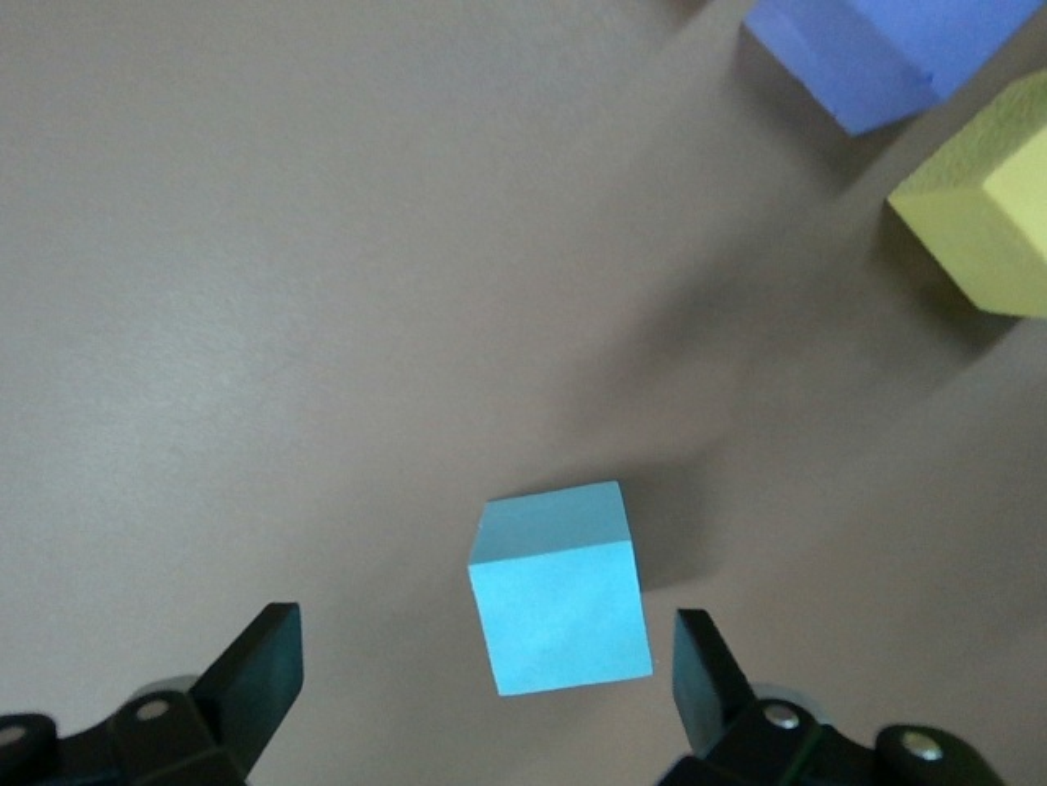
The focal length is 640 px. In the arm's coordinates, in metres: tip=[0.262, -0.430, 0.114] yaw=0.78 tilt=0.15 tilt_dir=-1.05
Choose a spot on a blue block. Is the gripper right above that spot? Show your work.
Blue block: pixel (553, 580)
Going straight down, the gripper lands at: (516, 474)
Gap right in the picture ≈ 0.016 m
Gap up in the picture ≈ -0.020 m
Picture right, in the arm's axes = (cos(yaw), sin(yaw)) = (cos(0.78), sin(0.78)) = (0.711, 0.703)
Picture up, in the arm's axes = (-sin(yaw), cos(yaw)) = (-0.703, 0.711)
Move = gap right * picture right + gap up * picture up = 0.016 * (0.711, 0.703) + (-0.020) * (-0.703, 0.711) = (0.025, -0.003) m
New position = tip + move = (0.262, -0.430) + (0.025, -0.003) = (0.287, -0.433) m
Length of the move = sqrt(0.025^2 + (-0.003)^2) = 0.025 m
Lined up (within 0.02 m)? 0.025 >= 0.02, so no
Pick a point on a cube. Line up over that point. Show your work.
Cube: pixel (972, 203)
Going straight down, the gripper lands at: (516, 474)
Gap right in the picture ≈ 0.156 m
Gap up in the picture ≈ 0.110 m
Picture right, in the arm's axes = (cos(yaw), sin(yaw)) = (cos(0.78), sin(0.78)) = (0.711, 0.703)
Picture up, in the arm's axes = (-sin(yaw), cos(yaw)) = (-0.703, 0.711)
Move = gap right * picture right + gap up * picture up = 0.156 * (0.711, 0.703) + 0.110 * (-0.703, 0.711) = (0.034, 0.188) m
New position = tip + move = (0.262, -0.430) + (0.034, 0.188) = (0.296, -0.242) m
Length of the move = sqrt(0.034^2 + 0.188^2) = 0.191 m
Lined up before moving (within 0.02 m)? 0.191 >= 0.02, so no
